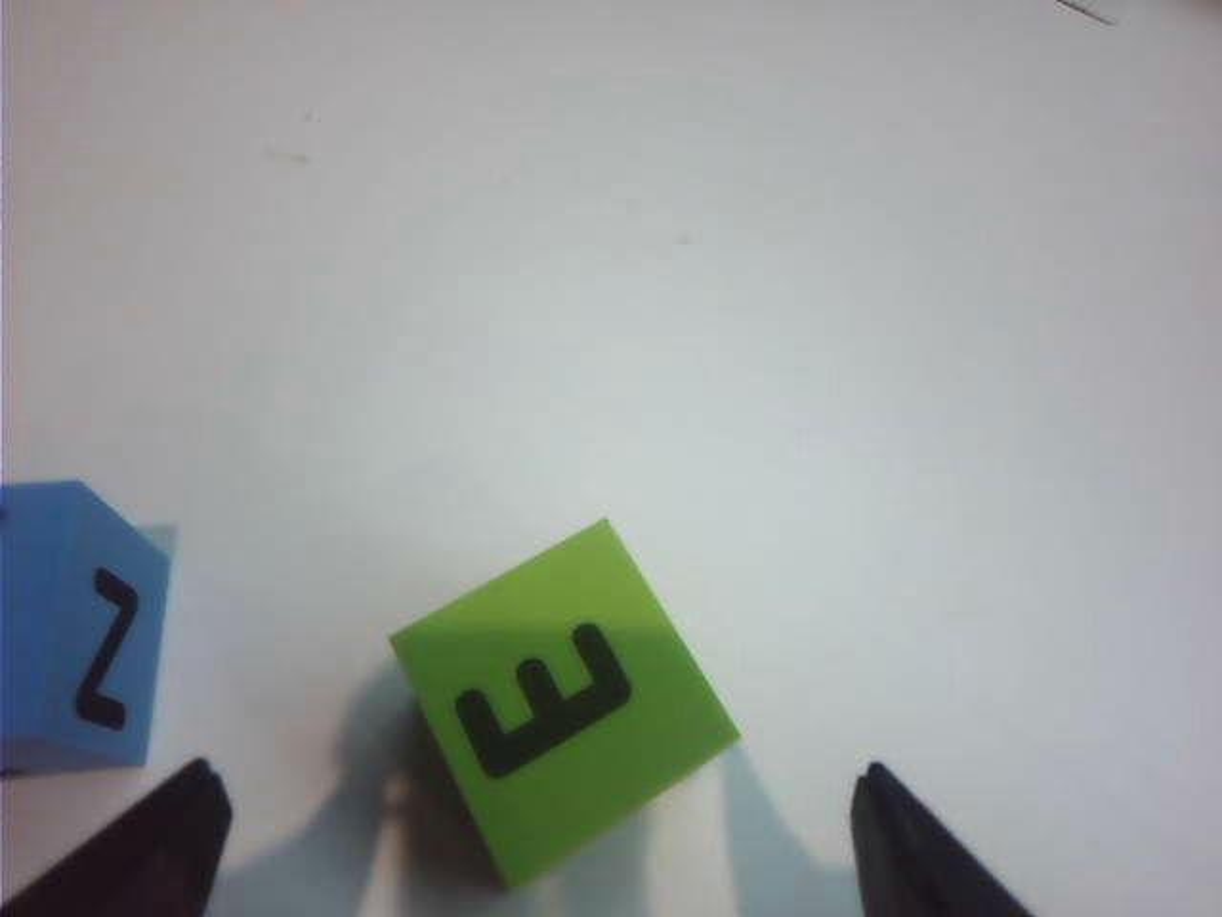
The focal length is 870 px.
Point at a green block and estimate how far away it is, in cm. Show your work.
Location: (566, 698)
Edges: (494, 578), (625, 814)
Apparent span = sqrt((625 - 494)^2 + (814 - 578)^2) = 270 px
True span ≈ 5.1 cm
Distance from the camera = focal length * true span / apparent span = 870 * 5.1 / 270 = 16.4 cm
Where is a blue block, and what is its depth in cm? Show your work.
Location: (83, 587)
Edges: (84, 486), (84, 767)
Apparent span = 767 - 486 = 281 px
True span ≈ 5.8 cm
Distance from the camera = focal length * true span / apparent span = 870 * 5.8 / 281 = 18.0 cm
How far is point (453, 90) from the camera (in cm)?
30.2
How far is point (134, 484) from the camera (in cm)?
23.0
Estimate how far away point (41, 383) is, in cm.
24.0
